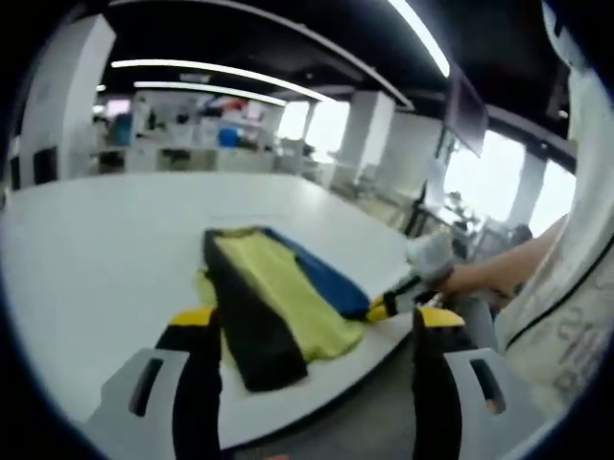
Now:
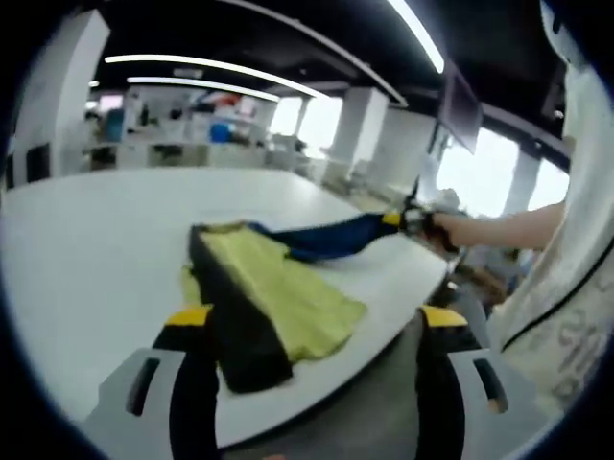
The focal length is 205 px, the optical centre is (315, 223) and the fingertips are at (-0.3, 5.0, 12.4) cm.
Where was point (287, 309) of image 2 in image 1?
[302, 310]
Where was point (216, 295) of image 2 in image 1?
[231, 298]
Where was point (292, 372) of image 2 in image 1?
[306, 371]
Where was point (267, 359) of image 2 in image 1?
[279, 359]
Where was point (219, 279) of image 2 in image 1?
[234, 283]
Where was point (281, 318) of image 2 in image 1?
[296, 319]
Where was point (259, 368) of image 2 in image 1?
[272, 368]
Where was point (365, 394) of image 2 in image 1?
[376, 393]
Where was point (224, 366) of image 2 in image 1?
[241, 366]
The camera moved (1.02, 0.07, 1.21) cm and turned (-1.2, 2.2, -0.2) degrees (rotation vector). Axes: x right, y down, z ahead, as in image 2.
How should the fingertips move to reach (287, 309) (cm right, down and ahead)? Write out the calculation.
Match in image 1: (302, 310)
Lens distortion: small
Corrected for the turn = (302, 310) rotated by (1.2, -2.2, 0.2) degrees = (294, 305)
Parallax in x = 294 − 287 = 7 px, too small to triangulate
Depth ≈ 32.8 cm
Right of the camera ≈ -4.8 cm
Down from the camera ≈ 14.7 cm
From the fingertips = (right, down, depth) − fingertips = (-4.8, 14.7, 32.8) − (-0.3, 5.0, 12.4) = (-4.5, 9.7, 20.4) cm
Between the fingers? no
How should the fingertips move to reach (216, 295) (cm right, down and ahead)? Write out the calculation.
Match in image 1: (231, 298)
Lens distortion: too large to triangulate
Depth ≈ 29.7 cm
Right of the camera ≈ -16.5 cm
Down from the camera ≈ 12.0 cm
From the fingertips = (right, down, depth) − fingertips = (-16.5, 12.0, 29.7) − (-0.3, 5.0, 12.4) = (-16.2, 7.0, 17.3) cm
Between the fingers? no
